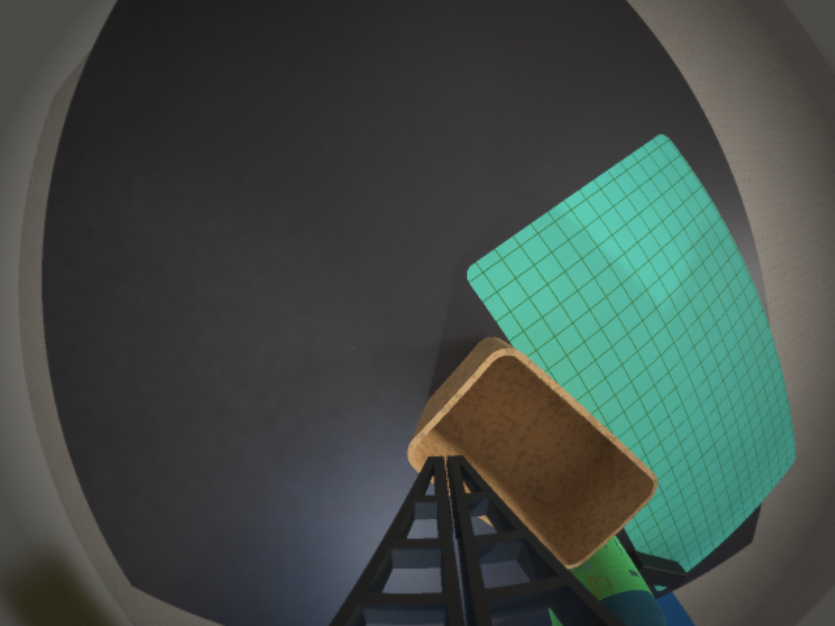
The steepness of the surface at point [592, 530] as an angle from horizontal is 90 degrees.
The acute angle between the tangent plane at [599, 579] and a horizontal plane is 90 degrees.
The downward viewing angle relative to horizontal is 82 degrees.
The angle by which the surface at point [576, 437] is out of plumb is 90 degrees.
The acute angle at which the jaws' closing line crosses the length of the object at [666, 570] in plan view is 29 degrees.
